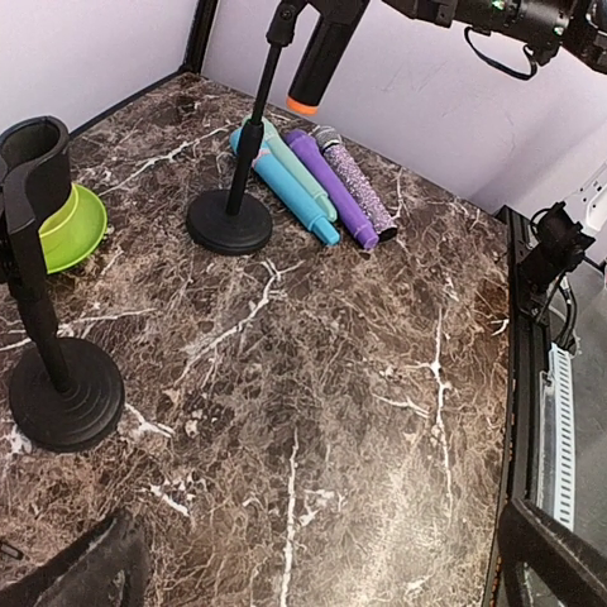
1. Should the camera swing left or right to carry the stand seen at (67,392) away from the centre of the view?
right
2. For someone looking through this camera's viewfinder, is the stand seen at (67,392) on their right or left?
left
